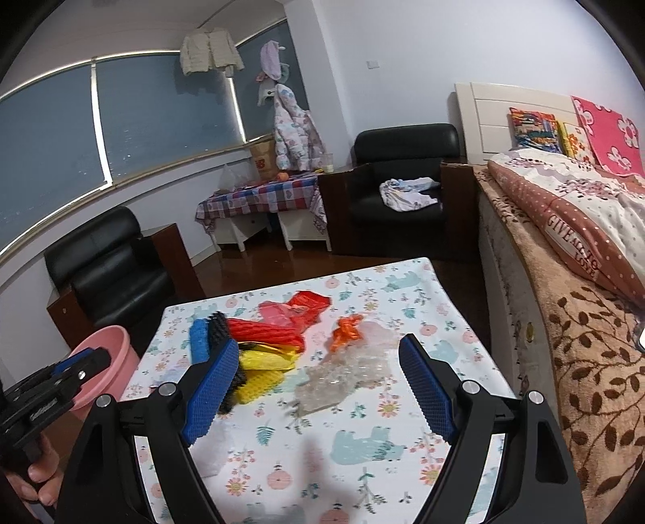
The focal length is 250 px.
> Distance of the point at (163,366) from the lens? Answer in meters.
0.31 meters
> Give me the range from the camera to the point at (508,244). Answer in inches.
21 inches
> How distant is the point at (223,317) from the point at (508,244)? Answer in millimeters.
692 millimeters
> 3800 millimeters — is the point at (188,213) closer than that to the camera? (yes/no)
yes
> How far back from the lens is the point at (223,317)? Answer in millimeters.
265 millimeters
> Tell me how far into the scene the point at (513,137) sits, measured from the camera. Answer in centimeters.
111 centimeters
